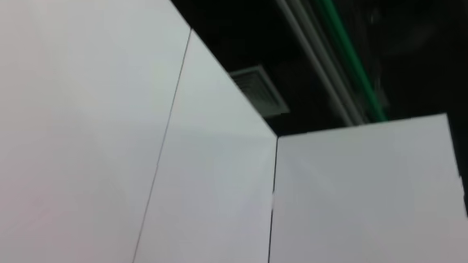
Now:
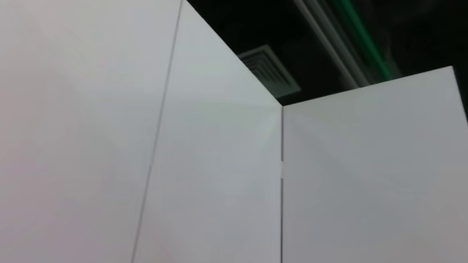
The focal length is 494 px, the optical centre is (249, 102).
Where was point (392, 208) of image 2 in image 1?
[379, 253]
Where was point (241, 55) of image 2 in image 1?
[234, 74]
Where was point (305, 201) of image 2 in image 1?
[293, 238]
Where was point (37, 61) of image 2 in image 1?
[50, 94]
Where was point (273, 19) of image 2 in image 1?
[269, 41]
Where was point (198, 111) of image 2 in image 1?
[197, 144]
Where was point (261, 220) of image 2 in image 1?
[249, 255]
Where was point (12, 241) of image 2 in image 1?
out of view
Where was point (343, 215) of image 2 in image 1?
[330, 256]
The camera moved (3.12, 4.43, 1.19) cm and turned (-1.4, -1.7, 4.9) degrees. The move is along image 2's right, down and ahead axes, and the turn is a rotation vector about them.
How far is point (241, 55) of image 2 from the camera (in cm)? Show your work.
In image 1: (234, 74)
Lens distortion: small
Corrected for the turn = (234, 74) rotated by (1.4, 1.7, -4.9) degrees = (246, 63)
Parallax in y = 63 - 55 = 8 px, too small to triangulate
Estimated depth ≈ 373.7 cm
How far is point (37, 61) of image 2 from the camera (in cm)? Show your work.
In image 1: (50, 94)
Lens distortion: small
Corrected for the turn = (50, 94) rotated by (1.4, 1.7, -4.9) degrees = (66, 98)
Parallax in y = 98 - 61 = 37 px
Pixels from centre = 98 - 102 = -4 px
Depth = (focal length * move down - pixels from centre * move ahead) / parallax = (494 * 4.43 - (-4) * 1.19) / 37 = (2188.42 - (-4.76)) / 37 = 2193.18 / 37 = 59.3 cm
